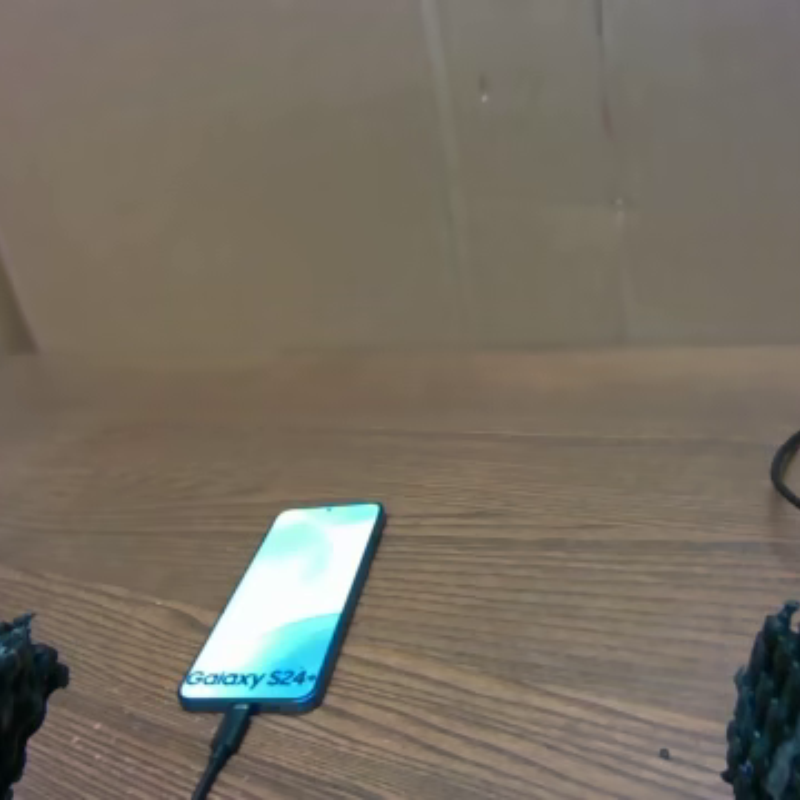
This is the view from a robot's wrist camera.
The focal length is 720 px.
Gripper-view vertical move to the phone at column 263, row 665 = down
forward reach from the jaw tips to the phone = 197 mm
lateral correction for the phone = left
